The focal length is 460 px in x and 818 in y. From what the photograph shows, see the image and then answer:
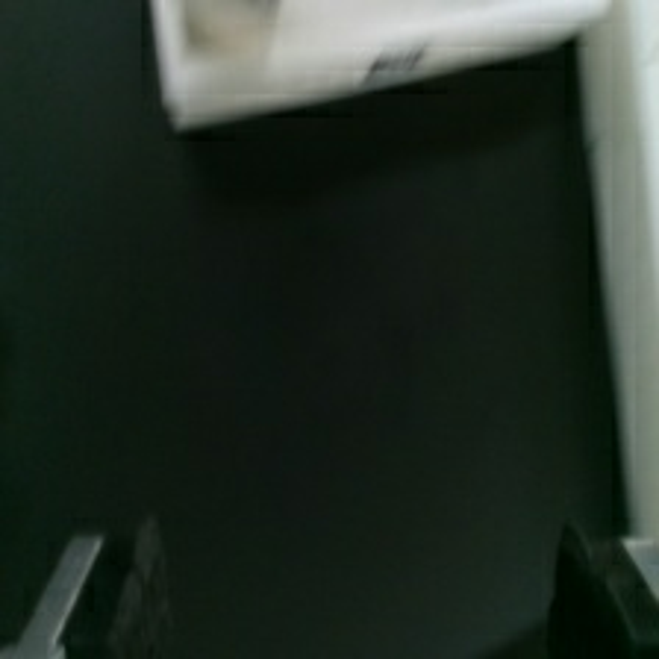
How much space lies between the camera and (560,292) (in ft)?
0.664

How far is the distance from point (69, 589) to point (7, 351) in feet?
0.375

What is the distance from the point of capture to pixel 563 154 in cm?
20.1

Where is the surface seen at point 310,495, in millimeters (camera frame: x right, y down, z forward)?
(-9, 38, 182)

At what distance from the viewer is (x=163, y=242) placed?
0.549ft

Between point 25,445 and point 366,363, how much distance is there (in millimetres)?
122

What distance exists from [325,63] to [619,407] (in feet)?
0.518

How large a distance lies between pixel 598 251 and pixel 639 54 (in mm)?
48

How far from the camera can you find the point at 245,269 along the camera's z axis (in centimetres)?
17.4

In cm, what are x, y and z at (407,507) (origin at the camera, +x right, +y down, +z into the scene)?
(3.0, 4.2, 19.1)

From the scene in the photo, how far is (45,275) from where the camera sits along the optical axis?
159mm

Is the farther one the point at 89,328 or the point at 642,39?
the point at 642,39

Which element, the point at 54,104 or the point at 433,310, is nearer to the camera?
the point at 54,104

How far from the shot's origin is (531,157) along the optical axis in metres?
0.197

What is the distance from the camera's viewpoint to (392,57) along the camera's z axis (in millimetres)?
175

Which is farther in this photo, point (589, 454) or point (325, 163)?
point (589, 454)

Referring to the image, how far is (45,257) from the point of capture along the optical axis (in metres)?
0.159

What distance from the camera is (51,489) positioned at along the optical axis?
0.162 metres

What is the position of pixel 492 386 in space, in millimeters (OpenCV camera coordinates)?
(67, 15, 197)

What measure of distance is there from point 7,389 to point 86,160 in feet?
0.168

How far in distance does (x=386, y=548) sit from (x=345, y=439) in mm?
31
